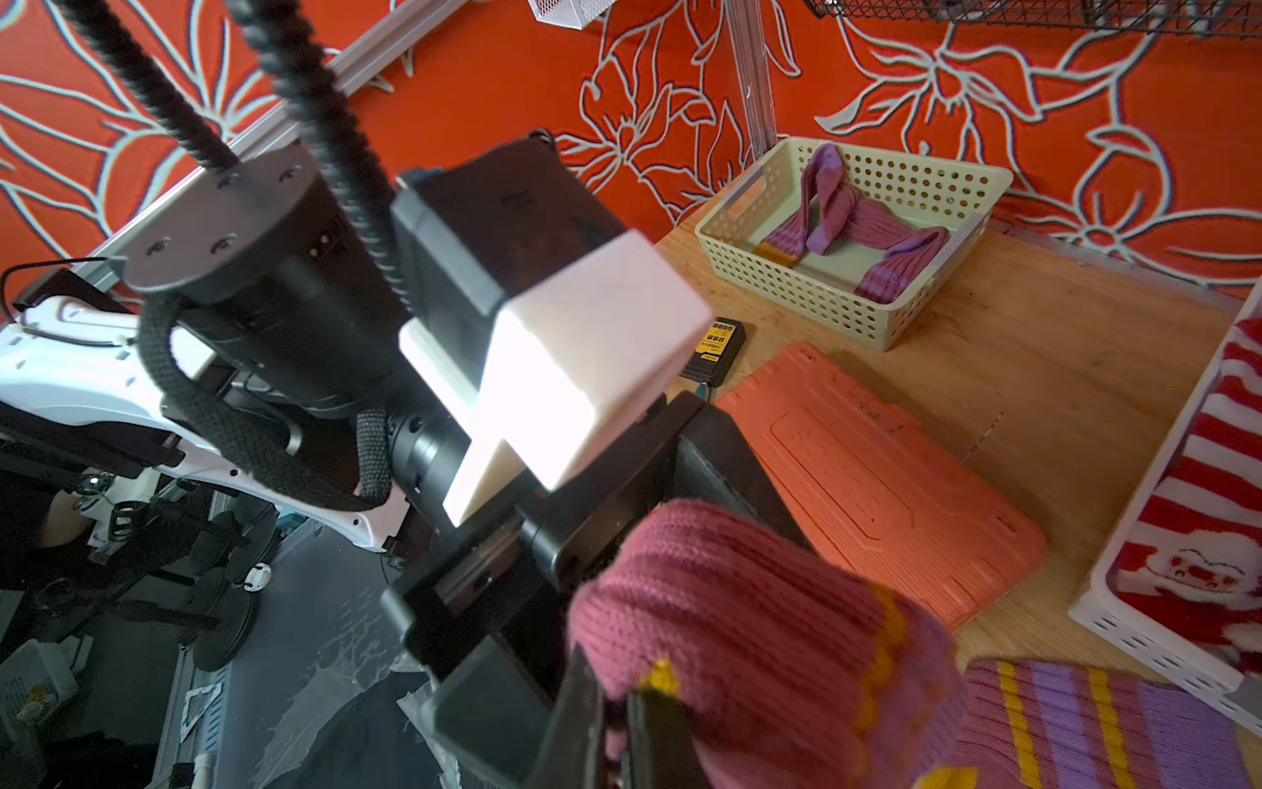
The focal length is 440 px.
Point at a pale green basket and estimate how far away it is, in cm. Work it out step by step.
Position in the image: (931, 190)
Edge pixels: (803, 314), (879, 149)
Size in the image = √((879 − 803)² + (314 − 149)²) = 182 px
True size ≈ 23.4 cm
Depth = focal length × true size / size in the image = 440 × 23.4 / 182 = 56.6 cm
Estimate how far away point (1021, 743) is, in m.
0.300
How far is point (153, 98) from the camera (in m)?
0.112
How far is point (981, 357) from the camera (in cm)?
46.3
